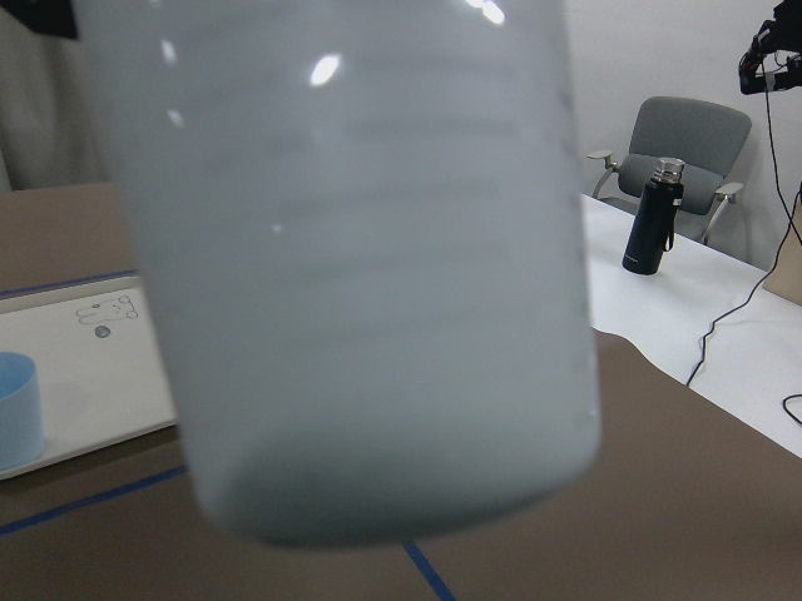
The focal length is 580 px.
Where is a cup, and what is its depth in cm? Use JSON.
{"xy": [20, 406], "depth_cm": 49.5}
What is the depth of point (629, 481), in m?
0.563
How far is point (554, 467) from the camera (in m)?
0.117
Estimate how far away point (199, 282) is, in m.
0.114
